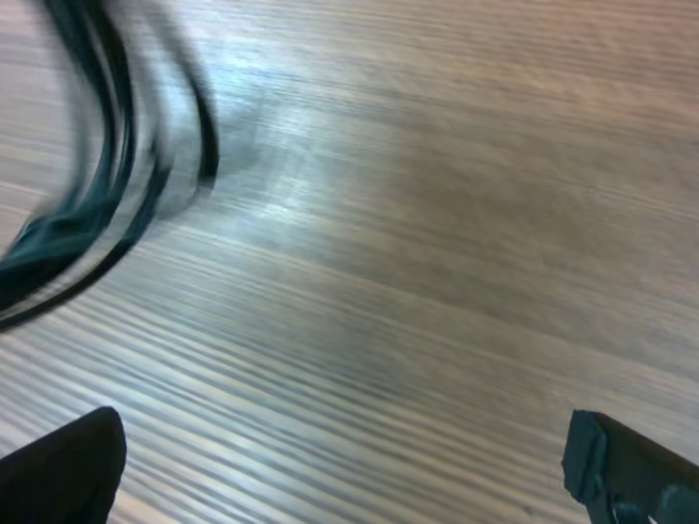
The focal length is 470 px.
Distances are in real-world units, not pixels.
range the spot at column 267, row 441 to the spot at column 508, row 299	125 mm.
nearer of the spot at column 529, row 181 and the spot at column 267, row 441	The spot at column 529, row 181.
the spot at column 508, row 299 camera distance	183 mm.
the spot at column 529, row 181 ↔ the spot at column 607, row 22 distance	64 mm.
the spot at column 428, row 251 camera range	193 mm.
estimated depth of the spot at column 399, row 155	197 mm.
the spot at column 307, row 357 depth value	209 mm.
